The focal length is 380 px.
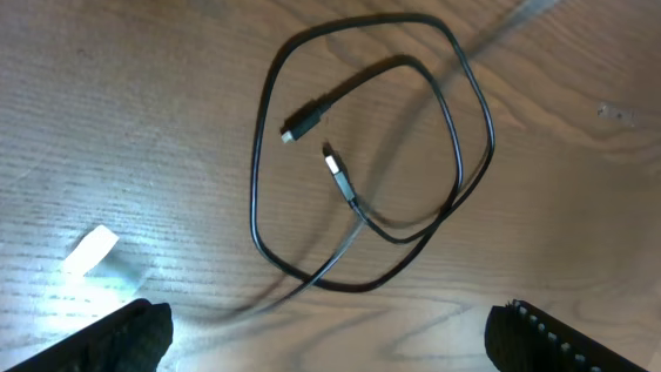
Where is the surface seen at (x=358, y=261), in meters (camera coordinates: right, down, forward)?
(0.022, 0.058, 0.294)

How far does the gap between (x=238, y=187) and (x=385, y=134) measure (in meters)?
0.107

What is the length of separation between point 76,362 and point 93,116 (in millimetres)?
152

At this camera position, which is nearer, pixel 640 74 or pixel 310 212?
pixel 310 212

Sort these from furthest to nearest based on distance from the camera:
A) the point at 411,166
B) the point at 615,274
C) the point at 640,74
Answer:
the point at 615,274
the point at 640,74
the point at 411,166

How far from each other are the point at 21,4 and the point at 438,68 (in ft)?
0.766

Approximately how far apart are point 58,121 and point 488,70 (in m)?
0.281

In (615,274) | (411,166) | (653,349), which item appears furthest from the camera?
(653,349)

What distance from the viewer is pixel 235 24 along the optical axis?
199 mm

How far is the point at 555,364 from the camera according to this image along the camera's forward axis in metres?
0.073

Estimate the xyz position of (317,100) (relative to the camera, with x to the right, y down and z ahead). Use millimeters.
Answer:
(-8, -53, 235)

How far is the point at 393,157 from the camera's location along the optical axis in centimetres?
27.7

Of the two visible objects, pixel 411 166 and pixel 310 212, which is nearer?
pixel 310 212

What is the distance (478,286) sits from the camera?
381mm

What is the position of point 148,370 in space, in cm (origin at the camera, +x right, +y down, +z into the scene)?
(-4.3, 4.4, 9.0)

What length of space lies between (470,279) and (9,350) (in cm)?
35.1

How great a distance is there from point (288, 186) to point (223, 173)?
42 mm

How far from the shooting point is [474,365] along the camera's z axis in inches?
16.99

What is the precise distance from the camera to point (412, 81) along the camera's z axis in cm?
26.3

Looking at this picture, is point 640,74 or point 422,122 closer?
point 422,122

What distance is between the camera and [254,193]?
234 mm

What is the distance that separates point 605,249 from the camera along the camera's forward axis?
0.487 m

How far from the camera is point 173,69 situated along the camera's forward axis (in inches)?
7.60
